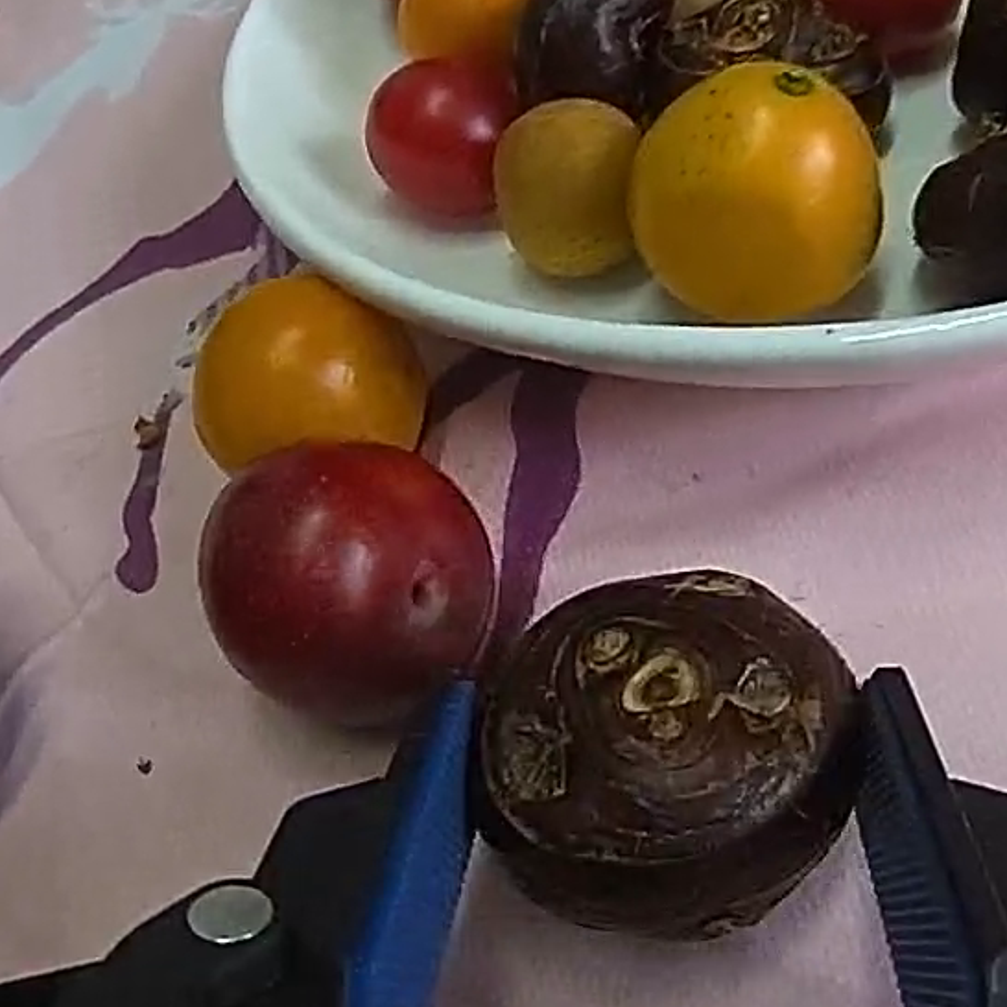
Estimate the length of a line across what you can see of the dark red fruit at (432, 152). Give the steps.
Actual size: about 2.8 cm
Edges: (419, 209), (455, 58)
Size in the image = sqrt((455 - 419)^2 + (209 - 58)^2) = 155 px
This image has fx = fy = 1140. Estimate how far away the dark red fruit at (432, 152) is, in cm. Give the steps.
Distance from the camera = focal length * actual size / size in the image = 1140 * 2.8 / 155 = 20.6 cm
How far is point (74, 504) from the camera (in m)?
0.197
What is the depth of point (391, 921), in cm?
8.1
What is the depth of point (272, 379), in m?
0.158
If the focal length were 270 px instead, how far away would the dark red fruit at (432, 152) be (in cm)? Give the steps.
Distance from the camera = focal length * actual size / size in the image = 270 * 2.8 / 155 = 4.9 cm
